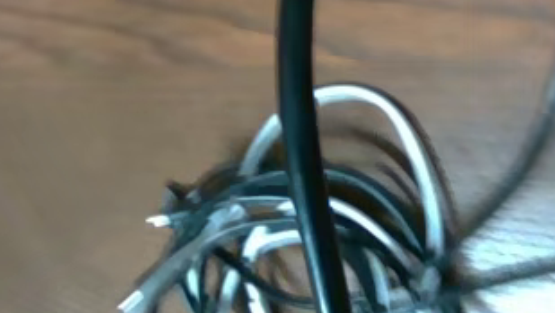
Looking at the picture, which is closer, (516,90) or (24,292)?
(516,90)

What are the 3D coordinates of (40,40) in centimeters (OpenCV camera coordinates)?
(-12.5, -6.1, 32.9)

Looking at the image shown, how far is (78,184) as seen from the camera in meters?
0.328

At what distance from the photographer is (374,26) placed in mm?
206

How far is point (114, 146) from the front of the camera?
11.99 inches

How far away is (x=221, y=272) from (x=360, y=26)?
120 millimetres

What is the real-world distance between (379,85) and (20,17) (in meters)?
0.222

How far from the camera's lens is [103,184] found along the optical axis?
1.032 feet

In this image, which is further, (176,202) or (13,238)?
(13,238)

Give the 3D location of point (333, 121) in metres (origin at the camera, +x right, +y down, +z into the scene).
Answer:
(0.022, -0.013, 0.221)

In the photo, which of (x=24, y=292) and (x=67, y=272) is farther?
(x=24, y=292)

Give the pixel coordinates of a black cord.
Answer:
(306, 99)

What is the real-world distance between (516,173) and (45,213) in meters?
0.273

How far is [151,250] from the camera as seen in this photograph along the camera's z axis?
298mm

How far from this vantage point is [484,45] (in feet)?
0.599

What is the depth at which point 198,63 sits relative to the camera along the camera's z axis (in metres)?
0.260

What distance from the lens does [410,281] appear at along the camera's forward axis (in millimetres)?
203

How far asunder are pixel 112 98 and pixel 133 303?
10.6cm
